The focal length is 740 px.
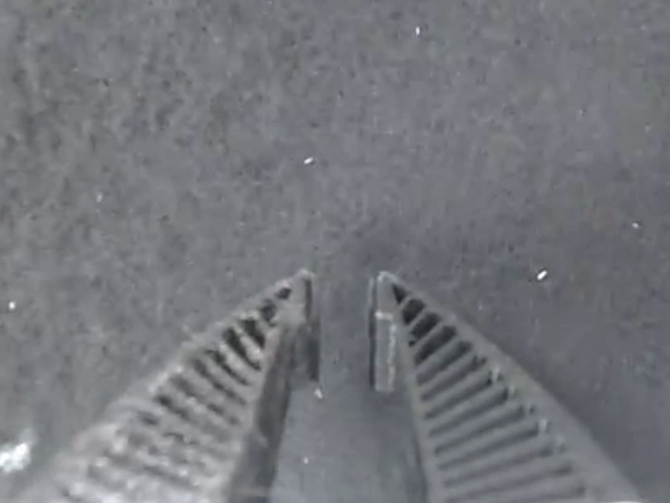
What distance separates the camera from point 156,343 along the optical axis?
14.5cm

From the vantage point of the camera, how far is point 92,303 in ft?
0.48

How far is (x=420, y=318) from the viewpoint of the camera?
11.3cm

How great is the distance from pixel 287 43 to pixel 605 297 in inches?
2.98

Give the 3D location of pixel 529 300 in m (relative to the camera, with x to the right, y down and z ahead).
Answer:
(0.036, 0.009, 0.136)

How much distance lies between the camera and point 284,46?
140mm

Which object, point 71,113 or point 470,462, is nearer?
point 470,462

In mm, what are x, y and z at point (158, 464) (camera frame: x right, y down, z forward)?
(-20, 24, 89)

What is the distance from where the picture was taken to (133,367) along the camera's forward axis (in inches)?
5.74

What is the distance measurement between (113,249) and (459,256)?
0.216 feet

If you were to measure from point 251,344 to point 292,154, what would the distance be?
4.6cm

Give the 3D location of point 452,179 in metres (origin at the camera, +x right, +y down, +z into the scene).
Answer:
(0.022, -0.013, 0.137)

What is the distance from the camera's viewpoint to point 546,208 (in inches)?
5.30

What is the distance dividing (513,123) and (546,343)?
41 millimetres

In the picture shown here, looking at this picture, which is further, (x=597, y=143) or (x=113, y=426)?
(x=597, y=143)

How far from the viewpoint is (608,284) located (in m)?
0.13

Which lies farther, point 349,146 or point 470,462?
point 349,146

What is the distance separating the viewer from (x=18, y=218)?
5.74 inches

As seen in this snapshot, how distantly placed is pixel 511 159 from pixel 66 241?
0.09m

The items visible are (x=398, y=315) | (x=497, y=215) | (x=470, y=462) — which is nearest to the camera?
(x=470, y=462)

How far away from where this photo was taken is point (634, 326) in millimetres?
133

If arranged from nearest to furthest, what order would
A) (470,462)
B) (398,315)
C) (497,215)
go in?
1. (470,462)
2. (398,315)
3. (497,215)

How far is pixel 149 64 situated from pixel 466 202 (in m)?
0.07
